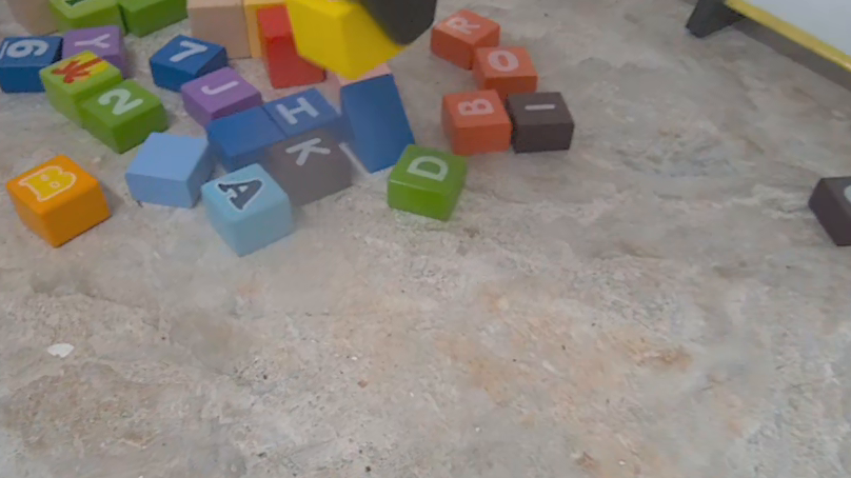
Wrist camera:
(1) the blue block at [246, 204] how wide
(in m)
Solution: About 0.03 metres
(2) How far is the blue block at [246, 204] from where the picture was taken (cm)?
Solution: About 31 centimetres
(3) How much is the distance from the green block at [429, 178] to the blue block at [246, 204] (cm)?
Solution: About 8 centimetres
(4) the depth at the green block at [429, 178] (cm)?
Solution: About 34 centimetres
